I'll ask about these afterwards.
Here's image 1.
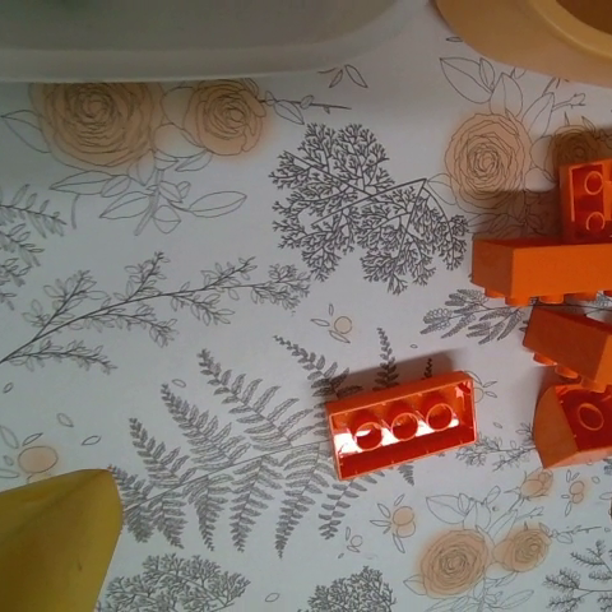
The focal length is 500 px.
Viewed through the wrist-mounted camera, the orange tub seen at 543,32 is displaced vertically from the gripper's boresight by 0.081 m up.
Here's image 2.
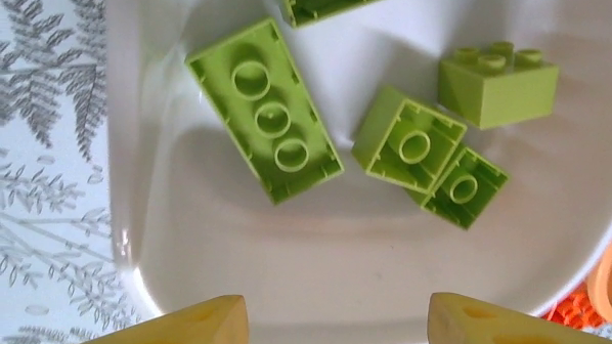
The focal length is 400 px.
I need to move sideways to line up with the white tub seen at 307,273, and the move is 0.011 m left.
